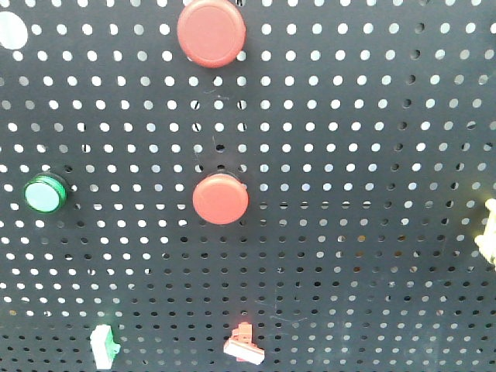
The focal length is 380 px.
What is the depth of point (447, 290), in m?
0.33
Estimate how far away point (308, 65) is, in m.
0.25
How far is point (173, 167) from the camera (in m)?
0.28
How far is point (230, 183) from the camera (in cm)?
26.0
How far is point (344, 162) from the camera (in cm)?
27.6
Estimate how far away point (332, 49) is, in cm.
24.3
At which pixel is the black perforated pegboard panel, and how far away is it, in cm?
(110, 126), 26.3 cm
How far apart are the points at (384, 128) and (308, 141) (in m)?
0.05
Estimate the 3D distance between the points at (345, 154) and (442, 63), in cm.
8.4
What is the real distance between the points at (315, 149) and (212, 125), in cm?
7.5
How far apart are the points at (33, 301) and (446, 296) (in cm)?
36.3
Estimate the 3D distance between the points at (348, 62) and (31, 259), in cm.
29.0
